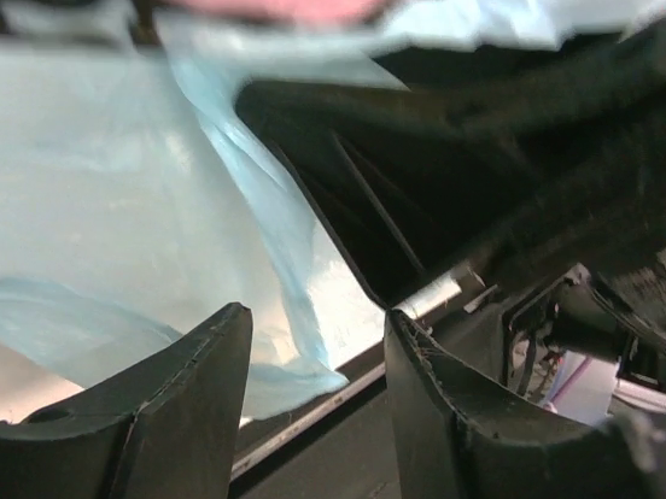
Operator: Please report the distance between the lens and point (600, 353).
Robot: Looks like 437 mm.
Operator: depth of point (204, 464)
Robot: Depth: 101 mm.
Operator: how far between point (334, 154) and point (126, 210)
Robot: Around 77 mm.
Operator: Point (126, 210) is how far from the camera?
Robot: Looks like 176 mm.
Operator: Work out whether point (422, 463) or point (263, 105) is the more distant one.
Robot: It would be point (263, 105).
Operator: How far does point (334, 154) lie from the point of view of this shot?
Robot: Around 147 mm.
